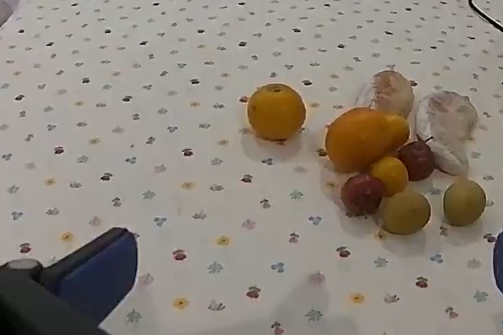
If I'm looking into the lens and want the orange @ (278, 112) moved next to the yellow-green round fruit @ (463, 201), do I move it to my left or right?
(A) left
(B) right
(A)
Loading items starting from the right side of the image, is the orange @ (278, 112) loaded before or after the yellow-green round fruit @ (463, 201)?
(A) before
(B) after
(B)
